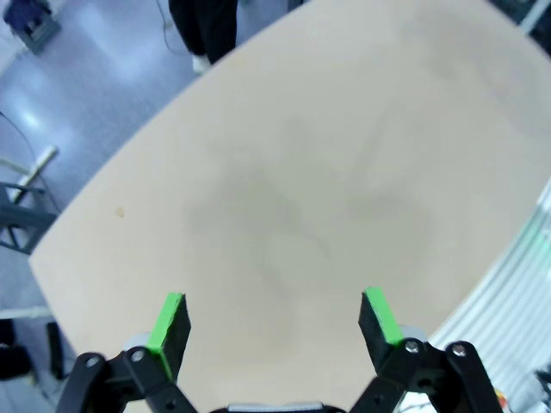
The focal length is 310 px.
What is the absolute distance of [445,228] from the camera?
1.442 ft

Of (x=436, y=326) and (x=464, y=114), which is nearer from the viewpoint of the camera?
(x=436, y=326)

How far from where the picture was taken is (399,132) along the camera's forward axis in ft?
1.566

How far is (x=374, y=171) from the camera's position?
1.540 ft

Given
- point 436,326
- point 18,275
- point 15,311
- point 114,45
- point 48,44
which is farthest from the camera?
point 48,44

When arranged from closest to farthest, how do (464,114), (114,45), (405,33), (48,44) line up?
(464,114) < (405,33) < (114,45) < (48,44)

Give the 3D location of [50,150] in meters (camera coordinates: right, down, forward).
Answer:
(-1.438, -0.400, 1.617)

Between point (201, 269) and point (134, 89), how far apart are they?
160.8cm

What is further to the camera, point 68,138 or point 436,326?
point 68,138

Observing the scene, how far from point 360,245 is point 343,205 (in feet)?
0.217

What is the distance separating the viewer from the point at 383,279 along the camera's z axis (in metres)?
0.437

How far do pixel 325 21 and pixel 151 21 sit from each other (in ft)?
5.974

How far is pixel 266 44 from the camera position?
1.770ft

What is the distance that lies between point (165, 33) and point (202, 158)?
1.729 meters

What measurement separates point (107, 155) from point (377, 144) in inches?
62.30

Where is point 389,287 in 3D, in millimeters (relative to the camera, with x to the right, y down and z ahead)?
(170, 112, 434)

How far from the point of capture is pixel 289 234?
1.530 feet

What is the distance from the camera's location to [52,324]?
1.404 meters

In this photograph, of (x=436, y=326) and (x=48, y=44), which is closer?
(x=436, y=326)

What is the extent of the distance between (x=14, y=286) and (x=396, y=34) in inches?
92.19

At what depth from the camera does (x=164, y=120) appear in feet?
1.741

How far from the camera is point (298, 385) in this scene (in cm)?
42.2

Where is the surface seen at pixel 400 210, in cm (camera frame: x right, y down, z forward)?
(19.3, -0.3, 45.3)
